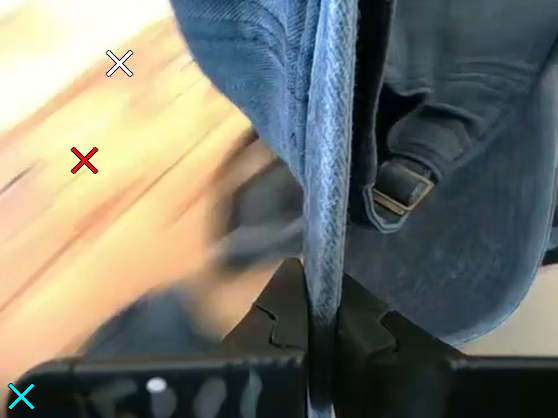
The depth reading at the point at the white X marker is 42.7 cm.
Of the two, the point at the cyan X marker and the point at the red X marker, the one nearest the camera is the point at the cyan X marker.
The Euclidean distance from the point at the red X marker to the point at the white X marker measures 13.1 cm.
